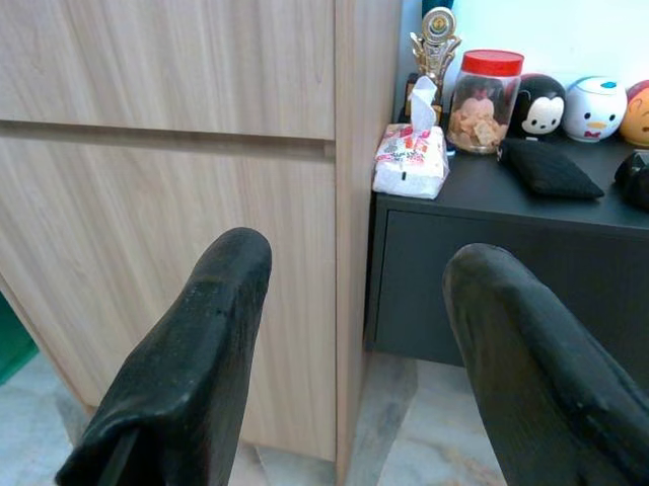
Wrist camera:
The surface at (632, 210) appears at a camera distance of 57.6 centimetres.
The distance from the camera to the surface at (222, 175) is 42.7 centimetres.
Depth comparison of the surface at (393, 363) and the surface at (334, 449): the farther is the surface at (393, 363).
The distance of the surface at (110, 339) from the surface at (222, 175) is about 41.6 centimetres.
